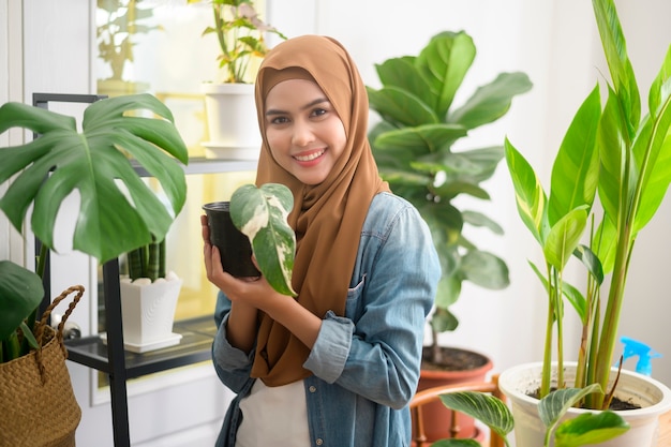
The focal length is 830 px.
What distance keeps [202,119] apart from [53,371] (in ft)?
2.90

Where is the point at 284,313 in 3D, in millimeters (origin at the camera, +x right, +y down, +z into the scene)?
(-76, 134, 1238)

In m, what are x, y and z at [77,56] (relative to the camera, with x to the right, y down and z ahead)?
(-0.54, -0.35, 1.74)

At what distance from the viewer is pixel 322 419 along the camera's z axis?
1.31 metres

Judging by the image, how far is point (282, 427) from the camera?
52.1 inches

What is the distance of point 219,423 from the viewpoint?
7.07ft

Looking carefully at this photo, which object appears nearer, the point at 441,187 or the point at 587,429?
the point at 587,429

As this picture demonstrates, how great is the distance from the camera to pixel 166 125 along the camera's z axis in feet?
3.88

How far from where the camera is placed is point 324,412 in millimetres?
1312

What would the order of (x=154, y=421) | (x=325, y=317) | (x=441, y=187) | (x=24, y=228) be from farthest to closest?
(x=441, y=187), (x=154, y=421), (x=24, y=228), (x=325, y=317)

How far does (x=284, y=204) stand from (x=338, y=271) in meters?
0.22

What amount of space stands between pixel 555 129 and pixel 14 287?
82.8 inches

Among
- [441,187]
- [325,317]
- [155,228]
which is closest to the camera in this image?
[155,228]

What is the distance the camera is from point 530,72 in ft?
9.28

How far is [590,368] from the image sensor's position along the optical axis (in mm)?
1535

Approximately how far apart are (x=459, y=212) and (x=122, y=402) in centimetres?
111

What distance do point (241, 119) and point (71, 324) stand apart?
58cm

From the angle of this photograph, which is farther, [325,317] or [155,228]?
[325,317]

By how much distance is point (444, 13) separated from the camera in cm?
258

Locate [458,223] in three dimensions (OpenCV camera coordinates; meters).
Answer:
(0.34, 0.00, 2.29)

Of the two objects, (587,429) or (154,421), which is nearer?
(587,429)

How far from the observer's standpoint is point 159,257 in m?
1.77

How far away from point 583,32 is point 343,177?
168 cm
